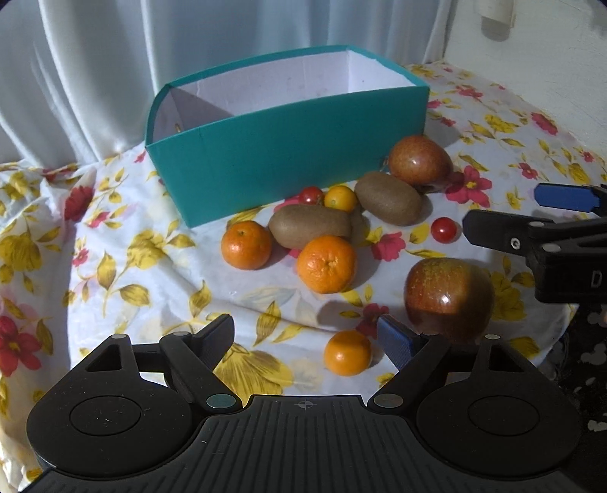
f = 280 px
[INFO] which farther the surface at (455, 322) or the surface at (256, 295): surface at (256, 295)
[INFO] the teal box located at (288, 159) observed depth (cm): 26.1
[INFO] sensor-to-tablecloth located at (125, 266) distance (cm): 26.6
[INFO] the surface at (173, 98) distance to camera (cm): 33.9
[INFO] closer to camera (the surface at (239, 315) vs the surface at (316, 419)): surface at (316, 419)
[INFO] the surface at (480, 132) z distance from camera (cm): 37.2
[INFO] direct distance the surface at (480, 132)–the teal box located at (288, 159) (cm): 34.1
